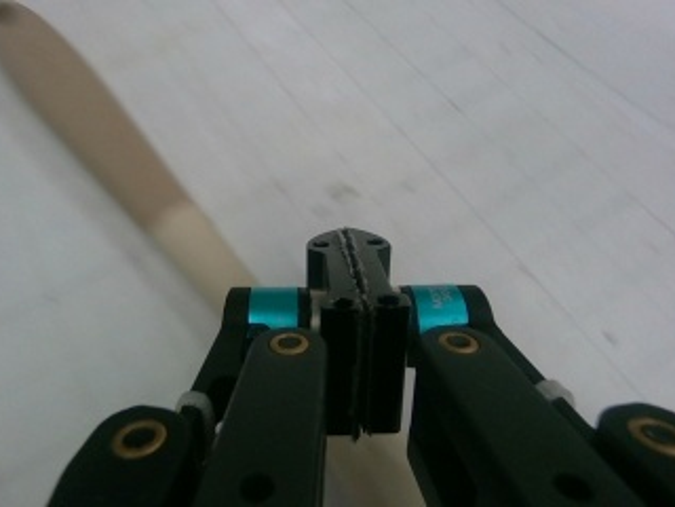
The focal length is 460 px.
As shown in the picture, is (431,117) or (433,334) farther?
(431,117)

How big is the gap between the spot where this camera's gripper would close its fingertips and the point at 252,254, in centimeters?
2.9

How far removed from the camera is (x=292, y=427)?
0.053 metres

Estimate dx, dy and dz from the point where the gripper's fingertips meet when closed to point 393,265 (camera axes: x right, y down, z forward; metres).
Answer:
(0.017, -0.005, 0.018)

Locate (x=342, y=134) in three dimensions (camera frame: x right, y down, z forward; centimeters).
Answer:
(0.1, -4.0, 15.3)

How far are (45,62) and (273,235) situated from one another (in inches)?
4.43

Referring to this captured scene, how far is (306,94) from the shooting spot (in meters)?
0.161

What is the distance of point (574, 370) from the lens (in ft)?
0.393

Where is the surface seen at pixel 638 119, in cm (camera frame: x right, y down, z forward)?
(10.2, -4.6, 16.5)

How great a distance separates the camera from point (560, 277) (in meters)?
0.132

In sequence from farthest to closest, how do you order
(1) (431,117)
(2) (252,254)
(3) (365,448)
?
(1) (431,117) → (2) (252,254) → (3) (365,448)

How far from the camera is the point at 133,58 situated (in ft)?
0.538

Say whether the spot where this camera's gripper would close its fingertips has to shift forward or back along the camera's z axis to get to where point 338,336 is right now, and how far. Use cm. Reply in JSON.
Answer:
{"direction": "back", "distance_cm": 3.6}

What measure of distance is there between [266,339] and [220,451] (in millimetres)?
23

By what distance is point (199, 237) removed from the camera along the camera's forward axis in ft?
0.426

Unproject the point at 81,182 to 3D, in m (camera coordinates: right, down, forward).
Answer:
(-0.080, -0.022, 0.136)

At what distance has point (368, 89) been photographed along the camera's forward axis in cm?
16.4

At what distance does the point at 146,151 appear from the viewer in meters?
0.143

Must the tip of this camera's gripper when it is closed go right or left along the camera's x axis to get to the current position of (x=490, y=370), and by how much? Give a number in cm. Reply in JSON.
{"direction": "right", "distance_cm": 2.2}

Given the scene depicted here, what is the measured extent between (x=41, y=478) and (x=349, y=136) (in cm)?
12.7

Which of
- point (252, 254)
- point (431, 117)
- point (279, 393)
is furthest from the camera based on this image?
point (431, 117)

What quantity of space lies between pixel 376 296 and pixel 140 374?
68mm

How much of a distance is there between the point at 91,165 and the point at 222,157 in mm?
42

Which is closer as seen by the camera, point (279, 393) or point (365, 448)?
point (279, 393)

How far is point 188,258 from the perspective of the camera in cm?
12.6

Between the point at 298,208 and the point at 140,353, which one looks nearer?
the point at 140,353
